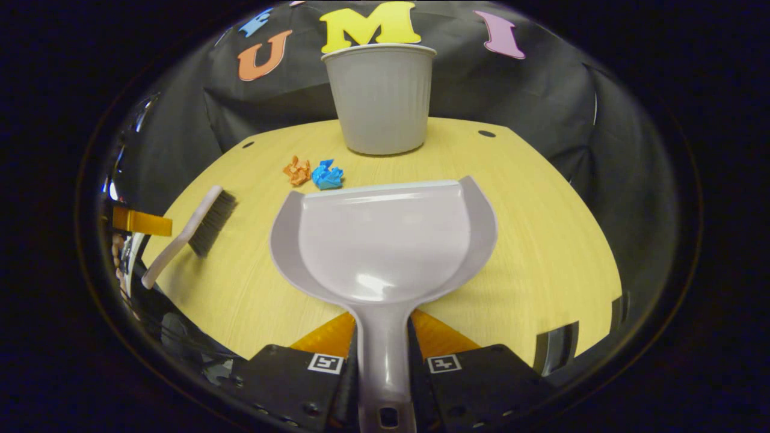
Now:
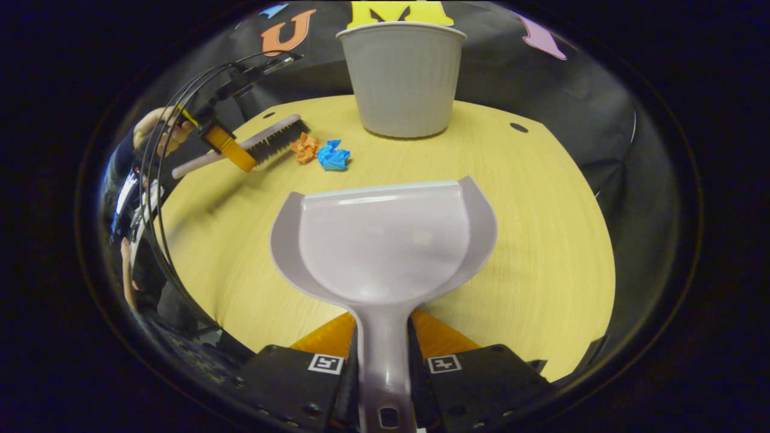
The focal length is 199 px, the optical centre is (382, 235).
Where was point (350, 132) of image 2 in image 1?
[336, 154]
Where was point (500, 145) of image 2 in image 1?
[474, 152]
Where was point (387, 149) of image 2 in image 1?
[375, 166]
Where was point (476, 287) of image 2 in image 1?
[489, 270]
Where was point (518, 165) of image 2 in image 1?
[494, 166]
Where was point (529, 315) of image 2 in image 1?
[541, 286]
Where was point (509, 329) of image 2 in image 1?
[529, 302]
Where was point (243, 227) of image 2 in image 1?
[244, 249]
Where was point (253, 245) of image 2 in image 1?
[258, 265]
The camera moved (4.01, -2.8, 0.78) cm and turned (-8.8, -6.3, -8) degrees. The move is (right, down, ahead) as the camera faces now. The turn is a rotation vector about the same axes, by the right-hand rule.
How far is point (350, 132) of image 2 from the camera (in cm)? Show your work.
Same point in image 1: (336, 154)
Lens distortion: too large to triangulate
Depth: about 36.4 cm
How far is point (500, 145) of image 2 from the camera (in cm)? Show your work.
Same point in image 1: (474, 152)
Lens distortion: too large to triangulate
Depth: about 30.4 cm
